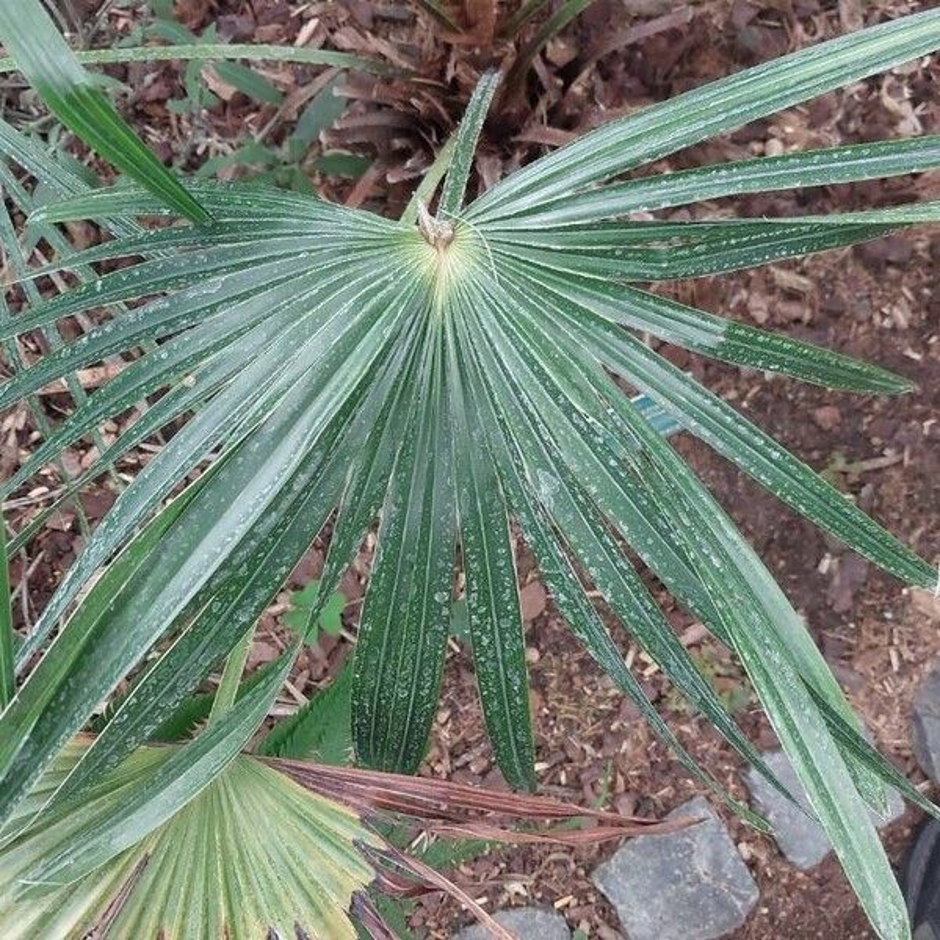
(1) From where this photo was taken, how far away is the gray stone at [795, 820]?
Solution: 45.9 inches
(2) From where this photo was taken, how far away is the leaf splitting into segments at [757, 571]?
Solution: 27.7 inches
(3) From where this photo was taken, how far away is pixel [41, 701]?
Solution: 26.5 inches
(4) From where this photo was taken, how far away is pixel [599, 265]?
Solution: 29.8 inches
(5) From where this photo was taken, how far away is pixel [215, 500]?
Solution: 27.8 inches
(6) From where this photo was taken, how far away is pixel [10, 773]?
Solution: 26.5 inches
